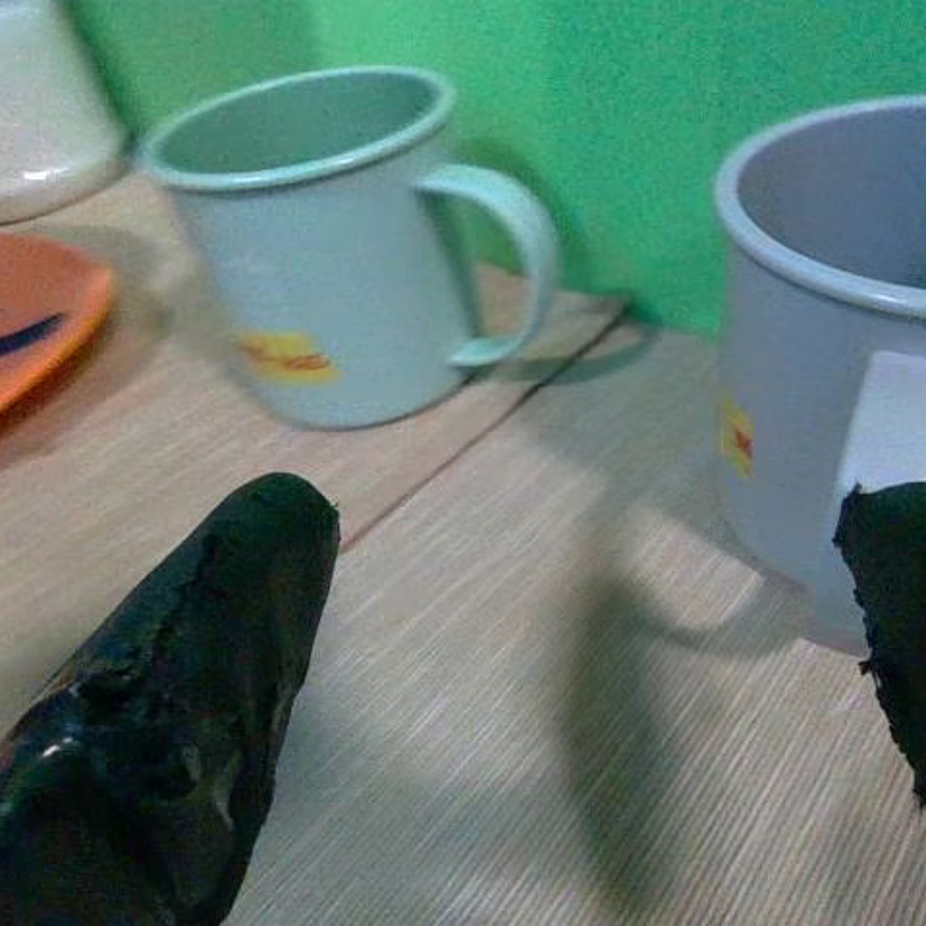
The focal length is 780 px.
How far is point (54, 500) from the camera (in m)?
0.237
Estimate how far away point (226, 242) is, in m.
0.208
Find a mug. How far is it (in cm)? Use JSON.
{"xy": [309, 182], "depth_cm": 19.6}
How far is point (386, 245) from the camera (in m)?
0.215
